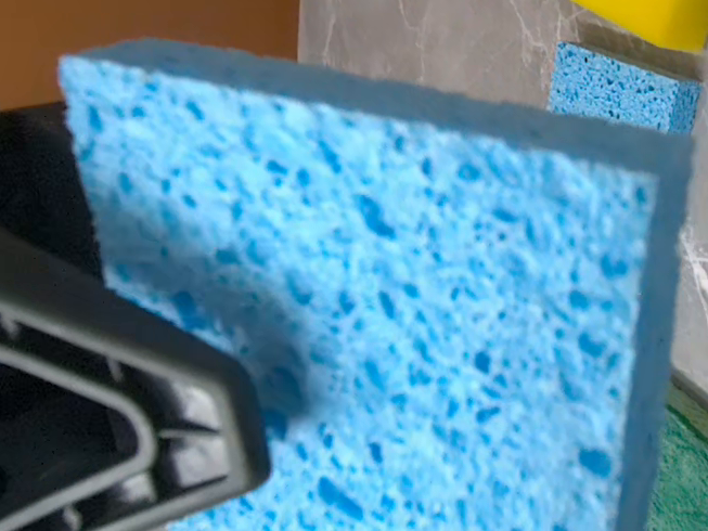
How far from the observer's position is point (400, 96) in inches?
3.24

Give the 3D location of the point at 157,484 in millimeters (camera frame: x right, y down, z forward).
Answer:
(-22, 25, 102)

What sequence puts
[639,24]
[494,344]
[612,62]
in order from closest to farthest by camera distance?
[494,344] → [639,24] → [612,62]

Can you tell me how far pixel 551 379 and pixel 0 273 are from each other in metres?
0.07

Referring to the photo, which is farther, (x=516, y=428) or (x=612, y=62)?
(x=612, y=62)

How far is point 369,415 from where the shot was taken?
93 mm

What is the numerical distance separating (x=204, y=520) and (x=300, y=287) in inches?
1.78

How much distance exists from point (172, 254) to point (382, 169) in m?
0.04

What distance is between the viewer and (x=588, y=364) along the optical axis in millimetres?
72

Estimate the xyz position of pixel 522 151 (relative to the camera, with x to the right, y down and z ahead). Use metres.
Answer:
(0.016, -0.010, 0.068)

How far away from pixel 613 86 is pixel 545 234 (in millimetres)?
260

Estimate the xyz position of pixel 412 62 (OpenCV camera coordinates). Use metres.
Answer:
(0.040, -0.124, 0.480)

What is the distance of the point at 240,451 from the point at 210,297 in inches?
0.77

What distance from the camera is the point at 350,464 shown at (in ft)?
0.32

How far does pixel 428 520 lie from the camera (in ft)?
0.30

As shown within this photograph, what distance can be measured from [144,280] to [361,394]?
3.4 cm

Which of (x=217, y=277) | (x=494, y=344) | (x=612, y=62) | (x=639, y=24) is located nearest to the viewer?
(x=494, y=344)

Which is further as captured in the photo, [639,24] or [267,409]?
[639,24]

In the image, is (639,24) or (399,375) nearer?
(399,375)

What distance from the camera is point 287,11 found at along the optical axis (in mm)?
680

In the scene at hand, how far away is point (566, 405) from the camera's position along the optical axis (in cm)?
7.5

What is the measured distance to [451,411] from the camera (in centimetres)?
8.5

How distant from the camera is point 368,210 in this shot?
0.272 ft
